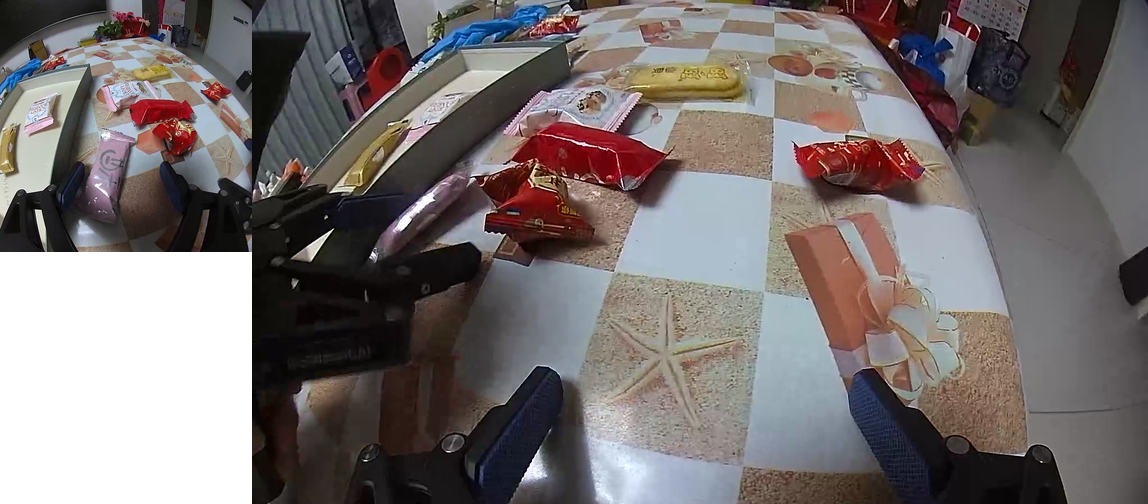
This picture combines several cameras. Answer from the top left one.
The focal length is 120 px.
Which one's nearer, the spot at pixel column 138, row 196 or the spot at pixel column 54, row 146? The spot at pixel column 138, row 196
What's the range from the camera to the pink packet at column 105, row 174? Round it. About 10 centimeters
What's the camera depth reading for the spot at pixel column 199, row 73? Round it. About 24 centimeters
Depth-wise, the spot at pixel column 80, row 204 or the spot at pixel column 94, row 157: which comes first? The spot at pixel column 80, row 204
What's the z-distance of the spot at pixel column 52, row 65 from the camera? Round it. About 27 centimeters
